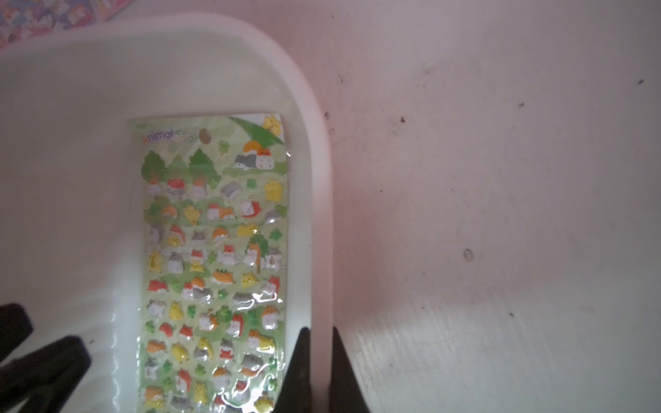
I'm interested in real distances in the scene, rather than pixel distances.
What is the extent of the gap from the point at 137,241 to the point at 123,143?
5.8 centimetres

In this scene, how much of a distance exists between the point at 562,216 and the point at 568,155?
0.090 feet

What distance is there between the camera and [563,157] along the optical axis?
12.0cm

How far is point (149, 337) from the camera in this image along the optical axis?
143 millimetres

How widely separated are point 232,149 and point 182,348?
117 millimetres

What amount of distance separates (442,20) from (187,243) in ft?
0.604

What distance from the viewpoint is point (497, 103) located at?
0.407 feet

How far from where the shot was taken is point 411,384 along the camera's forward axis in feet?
0.417

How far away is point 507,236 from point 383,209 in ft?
0.200

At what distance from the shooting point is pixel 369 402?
0.130 m

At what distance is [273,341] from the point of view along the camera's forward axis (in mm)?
134

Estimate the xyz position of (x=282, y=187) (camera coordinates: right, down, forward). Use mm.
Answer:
(-27, -10, 129)

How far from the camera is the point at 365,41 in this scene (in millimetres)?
133

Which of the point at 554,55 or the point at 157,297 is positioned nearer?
the point at 554,55

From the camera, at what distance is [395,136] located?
12.9 cm

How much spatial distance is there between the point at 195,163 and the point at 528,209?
0.584 ft

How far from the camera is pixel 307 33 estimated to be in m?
0.136

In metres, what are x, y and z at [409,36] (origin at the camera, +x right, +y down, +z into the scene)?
(0.042, -0.086, 0.130)

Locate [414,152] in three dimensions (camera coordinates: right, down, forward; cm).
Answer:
(4.4, -2.7, 12.8)
